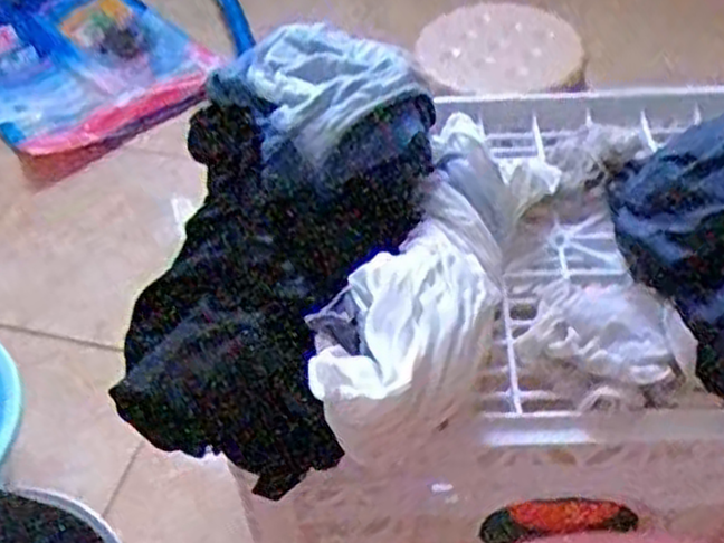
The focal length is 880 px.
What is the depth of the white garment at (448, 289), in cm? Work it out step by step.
Endpoints: (538, 158), (355, 463)
Real size ≈ 21.1 cm
Size in pixels = √((538 − 355)² + (463 − 158)²) = 356 px
Depth = focal length × real size / size in pixels = 880 × 21.1 / 356 = 52.2 cm
